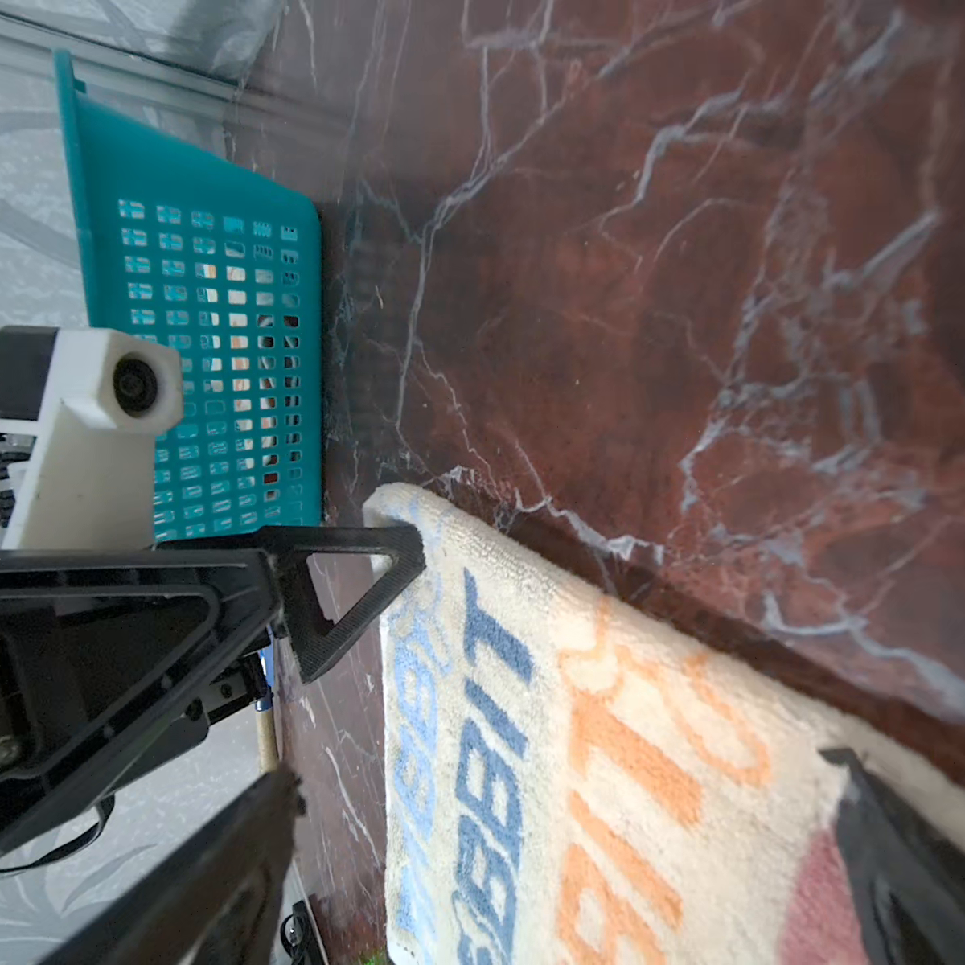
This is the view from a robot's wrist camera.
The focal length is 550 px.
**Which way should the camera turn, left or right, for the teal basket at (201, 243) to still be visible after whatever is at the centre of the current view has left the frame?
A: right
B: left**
B

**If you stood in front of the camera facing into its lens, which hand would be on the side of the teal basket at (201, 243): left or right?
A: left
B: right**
B

